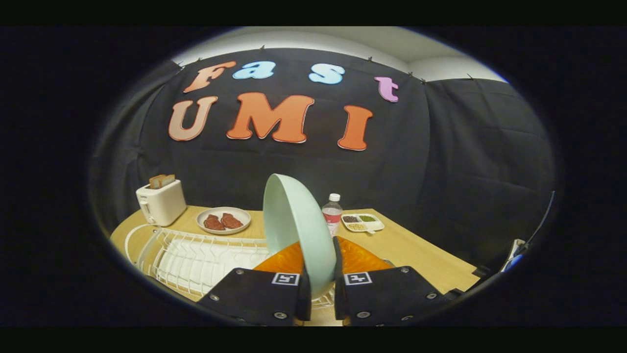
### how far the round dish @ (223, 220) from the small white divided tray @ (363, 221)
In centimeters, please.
54.1 cm.

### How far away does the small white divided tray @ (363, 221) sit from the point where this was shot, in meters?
0.625 m.

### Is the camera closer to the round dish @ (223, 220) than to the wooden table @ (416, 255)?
No.

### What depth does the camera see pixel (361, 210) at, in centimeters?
79.4 cm.

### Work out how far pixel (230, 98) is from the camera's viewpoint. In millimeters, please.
546 mm.

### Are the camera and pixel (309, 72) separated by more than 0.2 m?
Yes.

